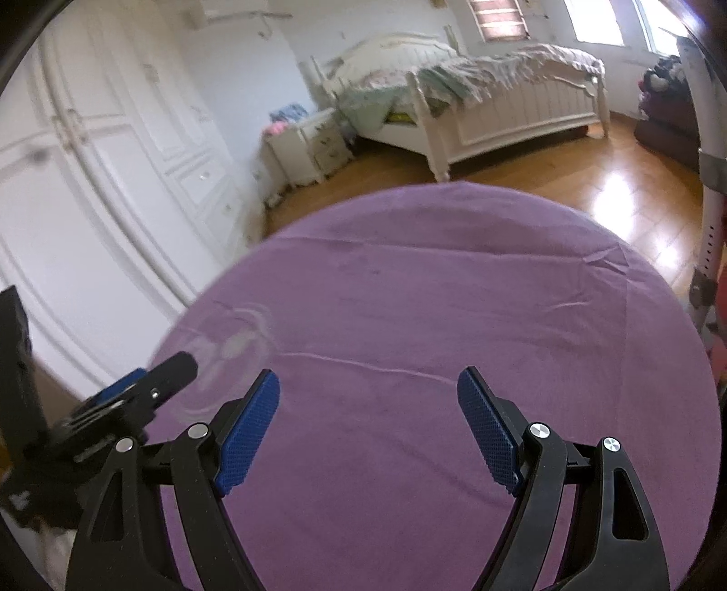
Tell me if the spot at pixel column 255, row 161 is nearer to the camera than 110 cm. True or false? False
How far off is the spot at pixel column 255, row 161 from the spot at pixel column 262, row 351, in centimeters? 255.6
Which has the larger depth value, the spot at pixel column 436, row 470 or the spot at pixel column 367, row 441? spot at pixel column 367, row 441
I'm trying to figure out if the spot at pixel column 276, row 423 or the spot at pixel column 219, row 179 is closer to the camera. Which? spot at pixel column 276, row 423
